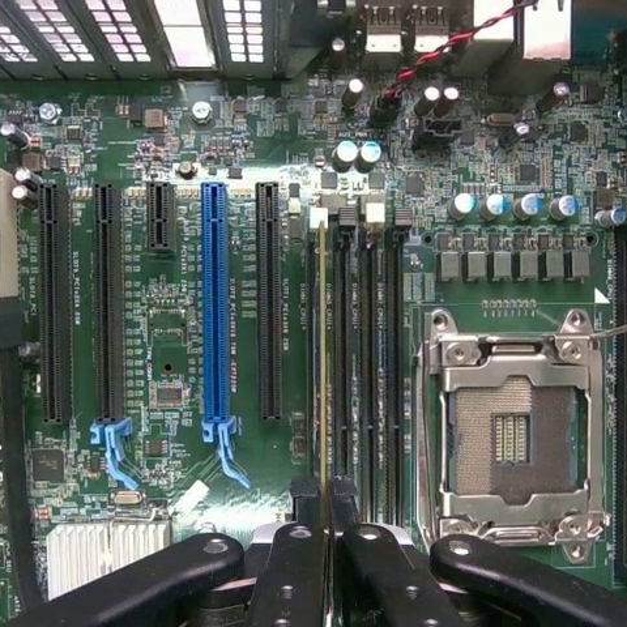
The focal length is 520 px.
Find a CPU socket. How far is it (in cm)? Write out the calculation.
Pixel: (519, 436)
Endpoints: (511, 335), (517, 545)
Size in pixels = sqrt((517 - 511)^2 + (545 - 335)^2) = 210 px
Actual size: about 8.3 cm
Distance from the camera = focal length * actual size / size in pixels = 520 * 8.3 / 210 = 20.6 cm
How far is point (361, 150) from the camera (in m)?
0.195
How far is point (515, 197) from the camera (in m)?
0.204
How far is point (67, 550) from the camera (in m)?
0.191
